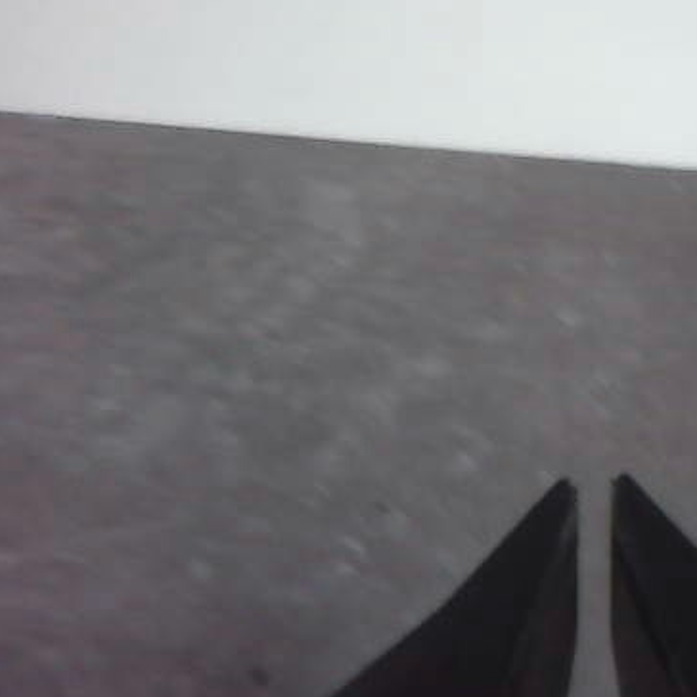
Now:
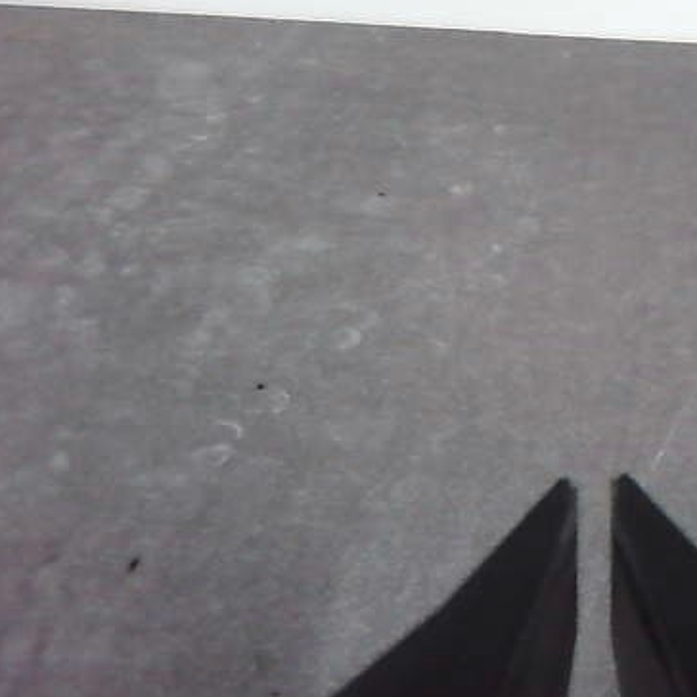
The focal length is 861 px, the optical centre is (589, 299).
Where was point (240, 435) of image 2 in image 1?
[362, 557]
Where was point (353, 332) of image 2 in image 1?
[466, 457]
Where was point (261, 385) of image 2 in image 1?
[382, 508]
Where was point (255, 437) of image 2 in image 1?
[375, 559]
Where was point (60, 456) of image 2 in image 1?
[203, 567]
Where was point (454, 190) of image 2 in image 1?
[566, 320]
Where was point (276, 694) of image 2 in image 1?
out of view
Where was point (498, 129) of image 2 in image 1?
[608, 259]
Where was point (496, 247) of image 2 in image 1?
[601, 379]
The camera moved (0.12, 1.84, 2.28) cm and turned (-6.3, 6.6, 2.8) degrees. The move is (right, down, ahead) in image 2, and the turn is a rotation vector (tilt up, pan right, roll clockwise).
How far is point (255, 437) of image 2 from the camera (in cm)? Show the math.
Match in image 1: (375, 559)
Lens distortion: small
With the camera's turn undone = (375, 559) rotated by (6.3, -6.6, -2.8) degrees = (285, 478)
Disparity in y = 478 − 437 = 41 px
Pixels from centre = 478 − 299 = 179 px
Depth = (focal length × move down − pixels from centre × move ahead) ÷ disparity = (861 × 1.84 − 179 × 2.28) ÷ 41 = (1584.24 − 408.12) ÷ 41 = 1176.12 ÷ 41 = 28.7 cm
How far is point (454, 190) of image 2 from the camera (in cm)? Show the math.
Match in image 1: (566, 320)
Lens distortion: small
With the camera's turn undone = (566, 320) rotated by (6.3, -6.6, -2.8) degrees = (464, 228)
Disparity in y = 228 − 190 = 38 px
Pixels from centre = 228 − 299 = -71 px
Depth = (focal length × move down − pixels from centre × move ahead) ÷ disparity = (861 × 1.84 − (-71) × 2.28) ÷ 38 = (1584.24 − (-161.88)) ÷ 38 = 1746.12 ÷ 38 = 46.0 cm
